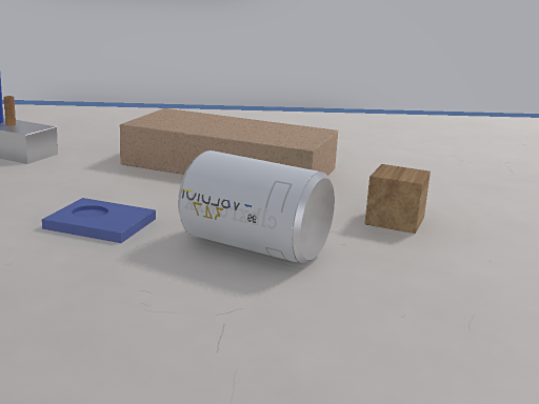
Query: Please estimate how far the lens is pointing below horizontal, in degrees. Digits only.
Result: 19
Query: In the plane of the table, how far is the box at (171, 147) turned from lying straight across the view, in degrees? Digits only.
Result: 19
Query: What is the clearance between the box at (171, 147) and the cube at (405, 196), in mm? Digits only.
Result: 73
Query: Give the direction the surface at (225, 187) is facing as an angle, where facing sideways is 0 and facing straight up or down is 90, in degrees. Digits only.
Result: 34
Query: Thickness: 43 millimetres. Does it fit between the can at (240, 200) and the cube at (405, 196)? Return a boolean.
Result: true
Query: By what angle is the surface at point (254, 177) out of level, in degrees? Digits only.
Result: 34
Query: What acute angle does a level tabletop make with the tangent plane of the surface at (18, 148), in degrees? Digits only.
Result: 90
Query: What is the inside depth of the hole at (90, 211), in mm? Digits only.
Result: 4
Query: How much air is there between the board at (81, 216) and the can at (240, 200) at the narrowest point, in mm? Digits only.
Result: 45
